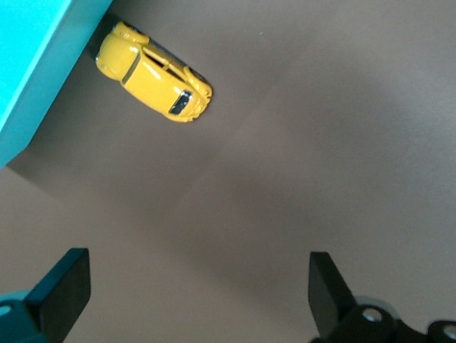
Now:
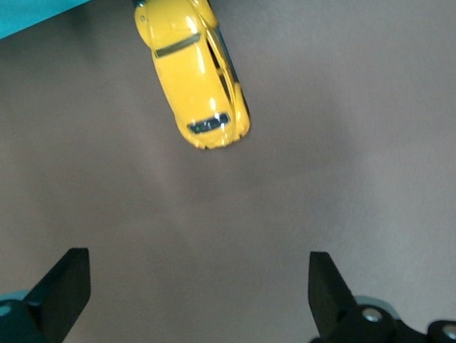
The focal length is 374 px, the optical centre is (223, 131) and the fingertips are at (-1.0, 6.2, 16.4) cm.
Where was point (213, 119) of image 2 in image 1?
[183, 97]
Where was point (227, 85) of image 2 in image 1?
[176, 72]
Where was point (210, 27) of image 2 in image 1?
[144, 44]
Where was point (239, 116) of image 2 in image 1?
[197, 86]
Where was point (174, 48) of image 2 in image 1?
[130, 72]
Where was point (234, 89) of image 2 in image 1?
[183, 72]
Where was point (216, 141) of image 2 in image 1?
[195, 110]
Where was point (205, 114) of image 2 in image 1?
[174, 98]
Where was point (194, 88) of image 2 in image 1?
[158, 86]
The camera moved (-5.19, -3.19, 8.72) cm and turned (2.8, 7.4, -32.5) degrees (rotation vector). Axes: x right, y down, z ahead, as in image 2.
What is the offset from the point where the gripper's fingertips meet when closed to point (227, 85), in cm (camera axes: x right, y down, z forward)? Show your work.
Match in image 1: (176, 72)
Lens distortion: small
Corrected for the turn = (176, 72) rotated by (-2.8, -7.4, 32.5) degrees = (164, 59)
Parallax in x = 164 - 227 = -63 px
Pixels from centre = 164 - 223 = -59 px
Depth = (focal length * move right - pixels from centre * move ahead) / parallax = (374 * (-5.19) - (-59) * 8.72) / (-63) = (-1941.06 - (-514.48)) / (-63) = -1426.58 / (-63) = 22.6 cm
Right of the camera = (x - centre x) * depth / focal length = (227 - 223) * 22.6 / 374 = 0.2 cm
Down from the camera = (y - centre y) * depth / focal length = (85 - 131) * 22.6 / 374 = -2.8 cm
From the fingertips = (right, down, depth) - fingertips = (0.2, -2.8, 22.6) - (-1.0, 6.2, 16.4) = (1.2, -9.0, 6.2) cm
Would the fingertips close on that exact spot? no
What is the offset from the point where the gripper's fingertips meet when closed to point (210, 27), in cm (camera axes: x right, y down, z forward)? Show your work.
Match in image 1: (144, 44)
Lens distortion: small
Corrected for the turn = (144, 44) rotated by (-2.8, -7.4, 32.5) degrees = (152, 18)
Parallax in x = 152 - 210 = -58 px
Pixels from centre = 152 - 223 = -71 px
Depth = (focal length * move right - pixels from centre * move ahead) / parallax = (374 * (-5.19) - (-71) * 8.72) / (-58) = (-1941.06 - (-619.12)) / (-58) = -1321.94 / (-58) = 22.8 cm
Right of the camera = (x - centre x) * depth / focal length = (210 - 223) * 22.8 / 374 = -0.8 cm
Down from the camera = (y - centre y) * depth / focal length = (27 - 131) * 22.8 / 374 = -6.3 cm
From the fingertips = (right, down, depth) - fingertips = (-0.8, -6.3, 22.8) - (-1.0, 6.2, 16.4) = (0.2, -12.5, 6.4) cm
Would the fingertips close on that exact spot? no
